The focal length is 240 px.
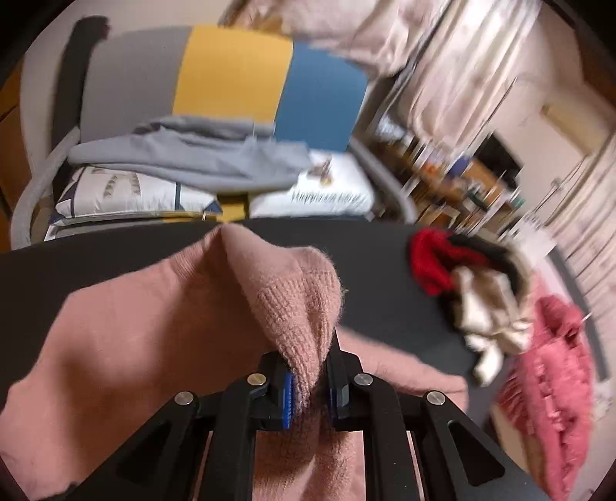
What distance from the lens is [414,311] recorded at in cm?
45.3

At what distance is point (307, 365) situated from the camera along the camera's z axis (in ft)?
0.301

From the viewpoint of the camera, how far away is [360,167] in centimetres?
93.3

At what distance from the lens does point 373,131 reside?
3.609ft

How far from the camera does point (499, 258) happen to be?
1.425ft

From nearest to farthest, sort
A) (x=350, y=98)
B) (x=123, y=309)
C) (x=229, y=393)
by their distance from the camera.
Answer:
1. (x=229, y=393)
2. (x=123, y=309)
3. (x=350, y=98)

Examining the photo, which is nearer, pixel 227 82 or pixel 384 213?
pixel 227 82

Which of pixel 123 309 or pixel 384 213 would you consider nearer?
pixel 123 309

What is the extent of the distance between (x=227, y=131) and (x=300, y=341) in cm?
73.8

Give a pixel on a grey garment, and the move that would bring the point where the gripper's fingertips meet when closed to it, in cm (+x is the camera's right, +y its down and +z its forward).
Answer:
[193, 154], offset (-31.8, -36.0, 43.3)

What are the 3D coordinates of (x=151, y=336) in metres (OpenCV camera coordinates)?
(-0.185, 0.080, 0.234)

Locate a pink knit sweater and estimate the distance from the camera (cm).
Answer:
(127,328), 22.6 cm

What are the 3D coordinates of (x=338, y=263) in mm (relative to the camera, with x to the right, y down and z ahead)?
(64, -13, 452)

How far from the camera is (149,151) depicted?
0.496 m

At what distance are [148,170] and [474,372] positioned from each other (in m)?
0.954

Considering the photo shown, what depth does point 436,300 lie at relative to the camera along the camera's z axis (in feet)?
1.648

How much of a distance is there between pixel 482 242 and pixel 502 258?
75 mm

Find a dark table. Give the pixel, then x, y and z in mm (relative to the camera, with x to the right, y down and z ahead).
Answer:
(366,254), at (131, -32, 499)

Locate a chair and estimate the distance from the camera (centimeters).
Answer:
(231, 77), 57.1 centimeters

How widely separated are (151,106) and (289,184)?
561mm

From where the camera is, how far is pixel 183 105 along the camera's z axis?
1.872 ft
